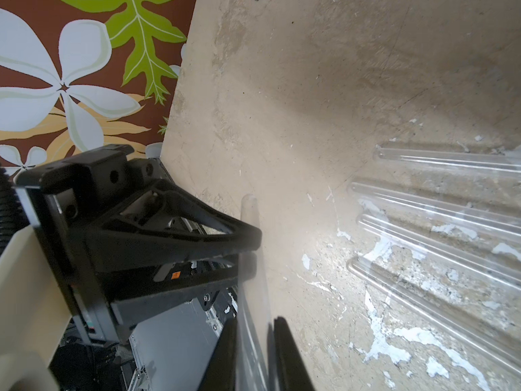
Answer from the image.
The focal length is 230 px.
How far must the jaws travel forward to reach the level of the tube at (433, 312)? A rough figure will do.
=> 7 centimeters
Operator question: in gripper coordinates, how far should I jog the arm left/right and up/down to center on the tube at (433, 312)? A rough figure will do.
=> 15 centimeters right, 8 centimeters down
